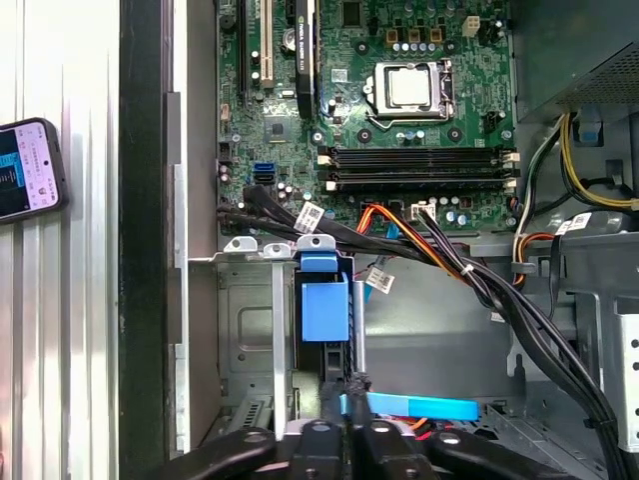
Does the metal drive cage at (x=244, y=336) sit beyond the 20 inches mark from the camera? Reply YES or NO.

NO.

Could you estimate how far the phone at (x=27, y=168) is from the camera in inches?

12.6

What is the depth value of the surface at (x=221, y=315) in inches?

12.9

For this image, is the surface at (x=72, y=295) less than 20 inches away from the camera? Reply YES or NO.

YES.

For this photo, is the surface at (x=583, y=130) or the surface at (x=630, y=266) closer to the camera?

surface at (x=630, y=266)

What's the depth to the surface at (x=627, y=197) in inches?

13.0

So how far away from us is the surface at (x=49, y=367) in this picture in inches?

12.9

